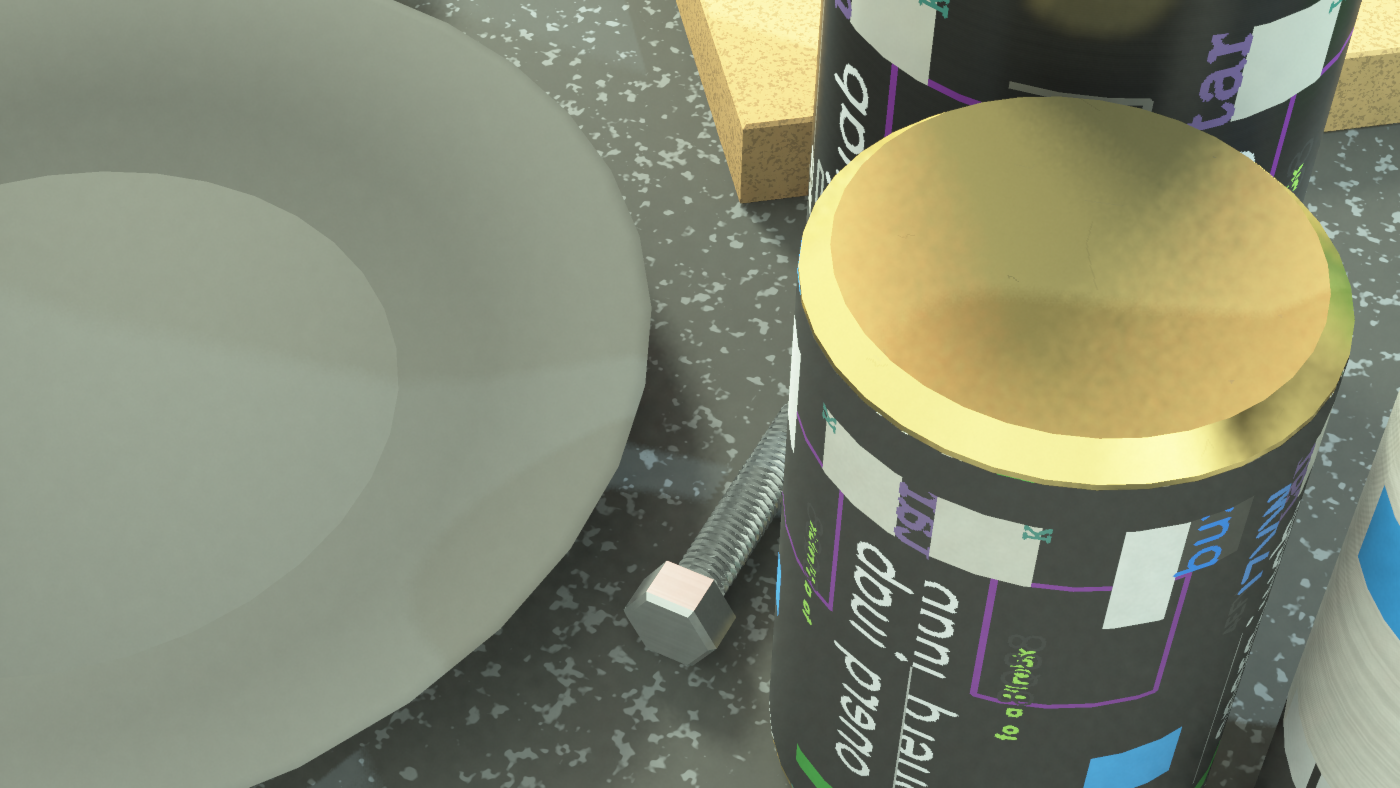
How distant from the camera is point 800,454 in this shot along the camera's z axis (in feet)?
0.991

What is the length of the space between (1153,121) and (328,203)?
0.199m

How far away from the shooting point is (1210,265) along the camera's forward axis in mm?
286

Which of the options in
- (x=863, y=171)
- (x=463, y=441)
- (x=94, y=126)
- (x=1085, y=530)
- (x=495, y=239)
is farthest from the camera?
(x=94, y=126)

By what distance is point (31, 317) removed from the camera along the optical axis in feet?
1.394

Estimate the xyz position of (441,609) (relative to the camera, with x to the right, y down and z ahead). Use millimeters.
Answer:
(-43, 36, 358)

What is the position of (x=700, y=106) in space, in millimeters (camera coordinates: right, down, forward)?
(0, -64, 479)

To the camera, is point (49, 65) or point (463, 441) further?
point (49, 65)

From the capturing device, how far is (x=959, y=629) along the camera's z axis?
0.954ft

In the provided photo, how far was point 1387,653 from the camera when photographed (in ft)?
0.914

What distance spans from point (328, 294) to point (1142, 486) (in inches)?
8.34

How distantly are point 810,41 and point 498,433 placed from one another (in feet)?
0.399

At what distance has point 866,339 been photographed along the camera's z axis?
276 millimetres

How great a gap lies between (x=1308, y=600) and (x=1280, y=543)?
3.76 inches

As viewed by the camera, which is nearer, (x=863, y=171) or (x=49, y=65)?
(x=863, y=171)

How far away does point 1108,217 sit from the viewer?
0.958ft

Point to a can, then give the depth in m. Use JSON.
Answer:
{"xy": [1042, 448], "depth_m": 0.265}

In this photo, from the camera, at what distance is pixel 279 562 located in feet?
1.260
